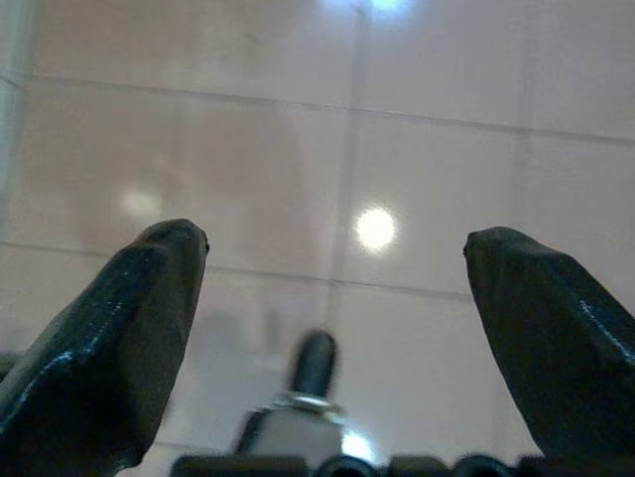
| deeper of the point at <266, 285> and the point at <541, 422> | The point at <266, 285> |
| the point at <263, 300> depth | 659 millimeters |
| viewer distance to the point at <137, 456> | 68 millimeters |
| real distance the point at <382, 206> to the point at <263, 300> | 250 millimeters |
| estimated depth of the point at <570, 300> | 66 millimeters |
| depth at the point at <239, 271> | 665 millimeters |
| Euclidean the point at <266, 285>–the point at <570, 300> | 614 millimeters |
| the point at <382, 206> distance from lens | 671 millimeters |
